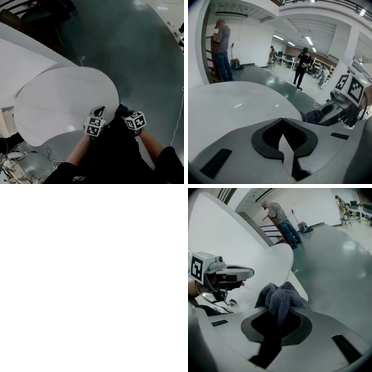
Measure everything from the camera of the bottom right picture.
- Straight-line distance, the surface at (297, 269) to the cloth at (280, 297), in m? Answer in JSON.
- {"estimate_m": 1.189}
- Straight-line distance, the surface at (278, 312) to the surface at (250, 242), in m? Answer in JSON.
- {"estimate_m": 0.650}
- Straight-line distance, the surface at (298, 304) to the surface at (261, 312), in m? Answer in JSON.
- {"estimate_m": 0.067}
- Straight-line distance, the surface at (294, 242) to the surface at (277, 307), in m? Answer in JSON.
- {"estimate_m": 1.924}
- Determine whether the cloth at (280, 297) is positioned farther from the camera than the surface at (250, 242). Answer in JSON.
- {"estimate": false}
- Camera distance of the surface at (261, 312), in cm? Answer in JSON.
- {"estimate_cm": 7.2}
